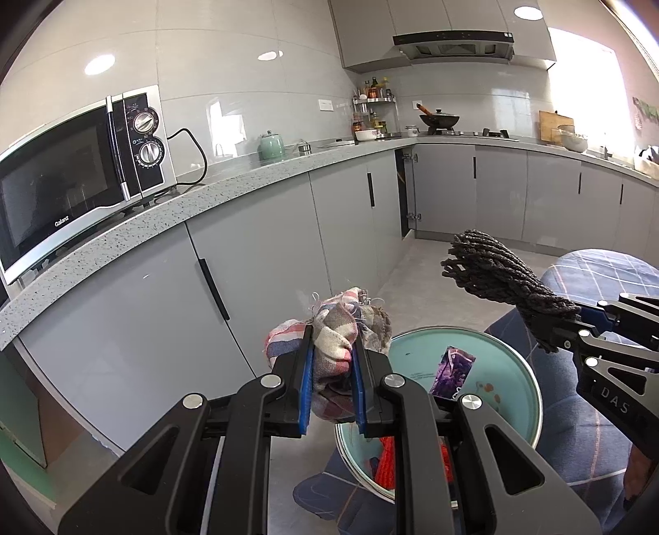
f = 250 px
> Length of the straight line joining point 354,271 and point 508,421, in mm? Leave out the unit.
834
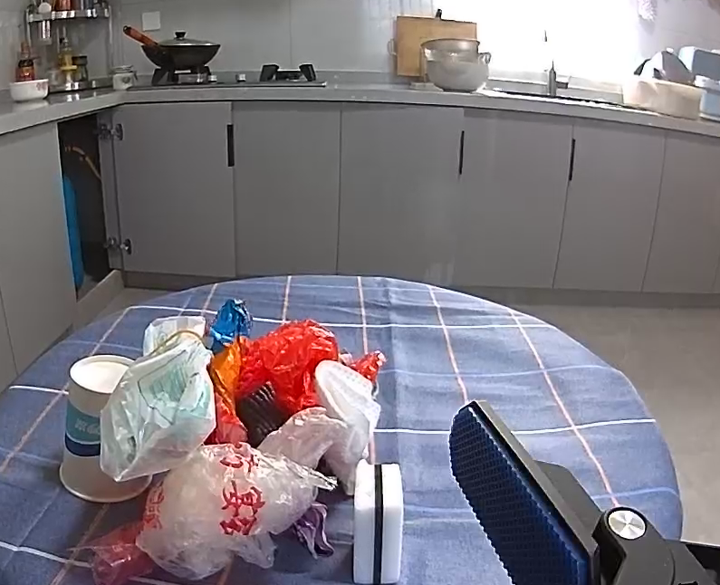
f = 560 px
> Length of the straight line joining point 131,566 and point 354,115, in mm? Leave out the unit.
1766
